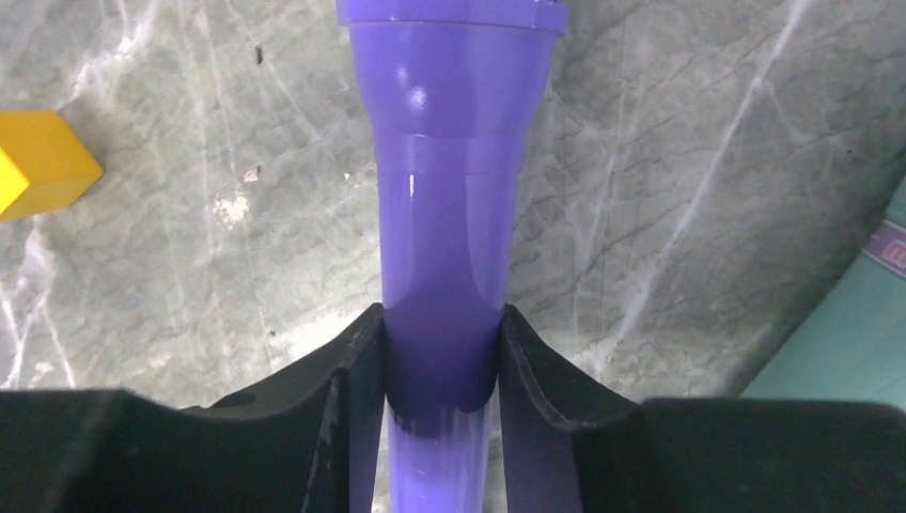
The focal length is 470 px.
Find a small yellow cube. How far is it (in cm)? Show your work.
Pixel: (51, 170)
Edges: (51, 112), (51, 210)
Apparent size = 210 - 112 = 98 px
True size ≈ 3.3 cm
Depth = focal length · true size / apparent size = 470 · 3.3 / 98 = 15.8 cm
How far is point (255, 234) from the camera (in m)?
0.159
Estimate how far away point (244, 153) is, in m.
0.150
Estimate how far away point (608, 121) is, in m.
0.128
